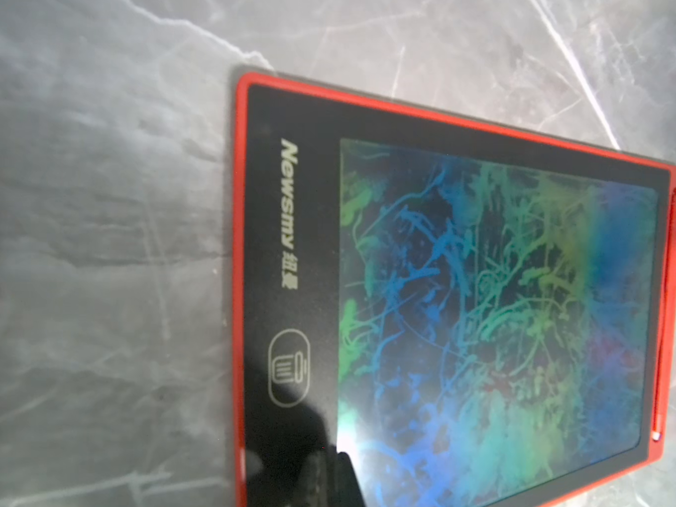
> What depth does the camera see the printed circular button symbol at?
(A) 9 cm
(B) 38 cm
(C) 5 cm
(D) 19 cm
(A) 9 cm
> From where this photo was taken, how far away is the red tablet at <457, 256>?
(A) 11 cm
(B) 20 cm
(A) 11 cm
